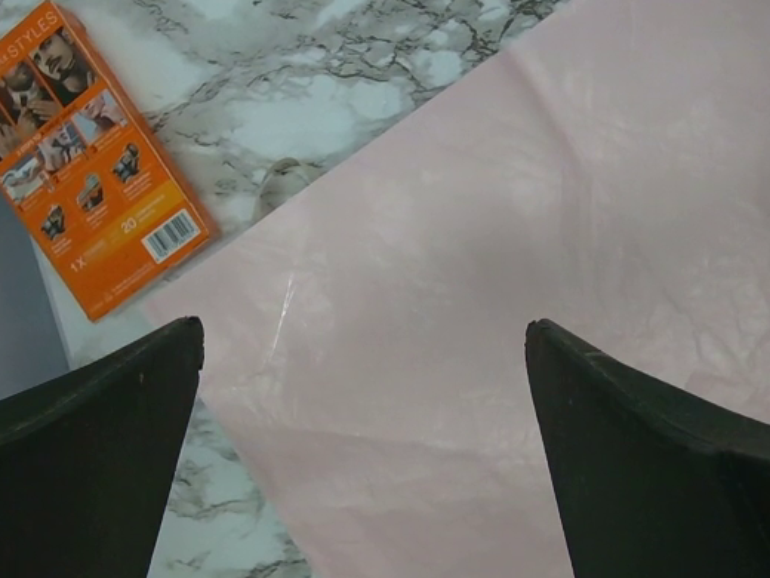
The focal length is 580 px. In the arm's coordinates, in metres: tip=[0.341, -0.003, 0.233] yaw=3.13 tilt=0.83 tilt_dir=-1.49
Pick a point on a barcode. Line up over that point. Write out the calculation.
Barcode: at (179, 228)
Going straight down, the gripper lands at: (410, 272)
Offset right in the image ≈ -0.139 m
Offset up in the image ≈ 0.026 m
Image right, in the arm's axes = (cos(yaw), sin(yaw)) = (cos(3.13), sin(3.13)) = (-1.000, 0.012)
Image up, in the arm's axes = (-sin(yaw), cos(yaw)) = (-0.012, -1.000)
Move = offset right * image right + offset up * image up = -0.139 * (-1.000, 0.012) + 0.026 * (-0.012, -1.000) = (0.139, -0.028) m
Goal = tip + move = (0.341, -0.003) + (0.139, -0.028) = (0.480, -0.031) m
Length of the move = sqrt(0.139^2 + (-0.028)^2) = 0.142 m
Lined up before moving (within 0.02 m)? 0.142 >= 0.02, so no
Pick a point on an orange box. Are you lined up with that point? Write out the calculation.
Orange box: at (42, 110)
Going straight down, the gripper lands at: (410, 272)
Offset right in the image ≈ -0.225 m
Offset up in the image ≈ 0.099 m
Image right, in the arm's axes = (cos(yaw), sin(yaw)) = (cos(3.13), sin(3.13)) = (-1.000, 0.012)
Image up, in the arm's axes = (-sin(yaw), cos(yaw)) = (-0.012, -1.000)
Move = offset right * image right + offset up * image up = -0.225 * (-1.000, 0.012) + 0.099 * (-0.012, -1.000) = (0.224, -0.102) m
Goal = tip + move = (0.341, -0.003) + (0.224, -0.102) = (0.565, -0.105) m
Length of the move = sqrt(0.224^2 + (-0.102)^2) = 0.246 m
Lined up (within 0.02 m)? 0.246 >= 0.02, so no
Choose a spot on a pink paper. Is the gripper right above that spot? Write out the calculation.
Pink paper: at (637, 178)
Going straight down, the gripper lands at: (410, 272)
Offset right in the image ≈ 0.134 m
Offset up in the image ≈ 0.057 m
Image right, in the arm's axes = (cos(yaw), sin(yaw)) = (cos(3.13), sin(3.13)) = (-1.000, 0.012)
Image up, in the arm's axes = (-sin(yaw), cos(yaw)) = (-0.012, -1.000)
Move = offset right * image right + offset up * image up = 0.134 * (-1.000, 0.012) + 0.057 * (-0.012, -1.000) = (-0.135, -0.055) m
Goal = tip + move = (0.341, -0.003) + (-0.135, -0.055) = (0.206, -0.058) m
Length of the move = sqrt((-0.135)^2 + (-0.055)^2) = 0.146 m
Lined up (within 0.02 m)? 0.146 >= 0.02, so no
